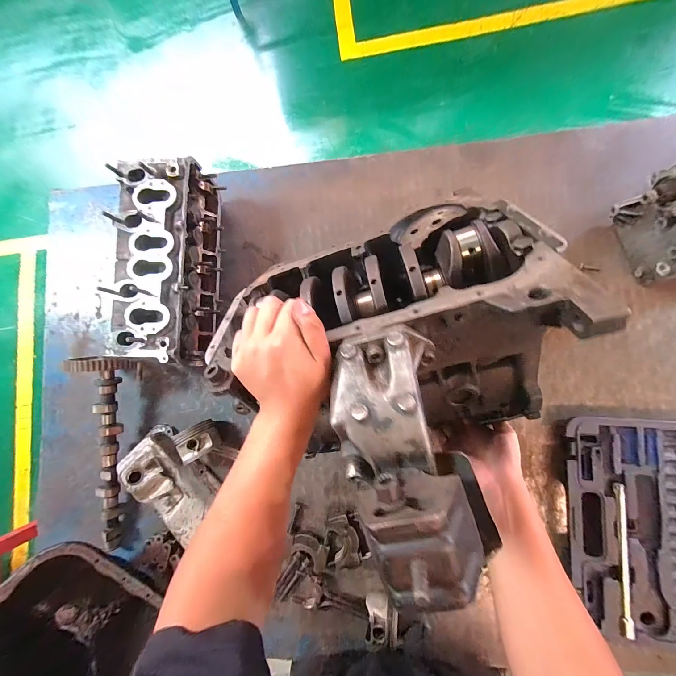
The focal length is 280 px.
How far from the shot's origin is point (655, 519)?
0.513m

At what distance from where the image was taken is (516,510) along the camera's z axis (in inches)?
14.74

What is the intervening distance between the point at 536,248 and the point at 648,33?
1806 mm

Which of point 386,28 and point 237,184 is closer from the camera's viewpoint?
point 237,184

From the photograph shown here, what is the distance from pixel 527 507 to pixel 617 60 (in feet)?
6.096

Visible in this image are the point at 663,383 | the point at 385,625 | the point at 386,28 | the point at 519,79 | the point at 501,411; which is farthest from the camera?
the point at 386,28

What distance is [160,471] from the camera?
1.938ft

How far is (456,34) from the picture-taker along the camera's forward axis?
4.533ft

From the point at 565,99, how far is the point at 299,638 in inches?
84.23

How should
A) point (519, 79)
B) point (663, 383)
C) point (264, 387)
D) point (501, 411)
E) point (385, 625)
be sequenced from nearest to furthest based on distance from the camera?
1. point (264, 387)
2. point (501, 411)
3. point (385, 625)
4. point (663, 383)
5. point (519, 79)

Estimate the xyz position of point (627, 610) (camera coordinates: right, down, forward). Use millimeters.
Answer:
(513, 482, 503)

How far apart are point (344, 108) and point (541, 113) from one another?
0.929 meters

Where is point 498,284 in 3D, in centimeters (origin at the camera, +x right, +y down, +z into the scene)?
(14.6, -4.9, 25.8)

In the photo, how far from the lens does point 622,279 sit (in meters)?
0.592

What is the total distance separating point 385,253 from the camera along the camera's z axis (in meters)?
0.428

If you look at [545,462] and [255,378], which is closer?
[255,378]

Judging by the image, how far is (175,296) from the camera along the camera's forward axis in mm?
515

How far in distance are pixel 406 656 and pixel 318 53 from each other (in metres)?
2.300

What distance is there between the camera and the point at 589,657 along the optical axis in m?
0.299

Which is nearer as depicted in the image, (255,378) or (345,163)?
(255,378)

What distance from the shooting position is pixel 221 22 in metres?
1.601

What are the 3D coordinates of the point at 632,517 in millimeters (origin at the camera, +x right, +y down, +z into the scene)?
(536, 327, 517)

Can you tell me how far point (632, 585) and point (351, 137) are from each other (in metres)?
1.720
